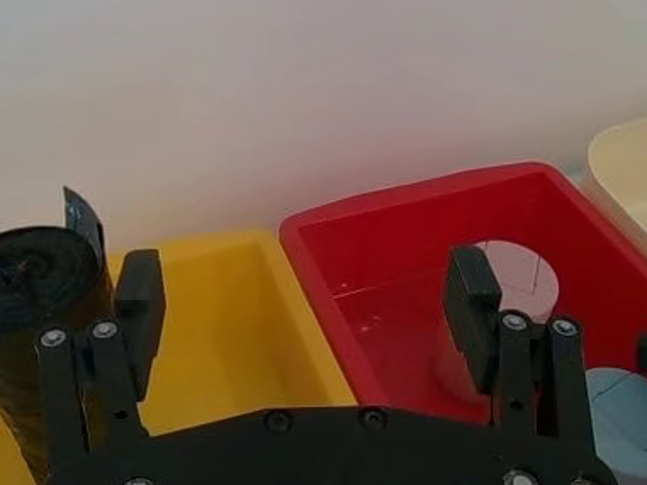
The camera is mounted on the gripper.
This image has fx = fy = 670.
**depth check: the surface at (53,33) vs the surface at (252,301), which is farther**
The surface at (252,301).

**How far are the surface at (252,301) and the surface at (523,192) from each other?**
About 19.2 centimeters.

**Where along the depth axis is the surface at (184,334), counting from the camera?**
About 40.7 centimeters.

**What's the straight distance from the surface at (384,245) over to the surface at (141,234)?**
About 15.7 centimeters.

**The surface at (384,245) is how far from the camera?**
About 42.8 centimeters.

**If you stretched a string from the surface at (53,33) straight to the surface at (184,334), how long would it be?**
About 18.8 centimeters.

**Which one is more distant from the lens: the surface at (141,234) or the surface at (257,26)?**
The surface at (141,234).

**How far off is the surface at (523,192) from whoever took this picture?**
About 44.4 centimeters.

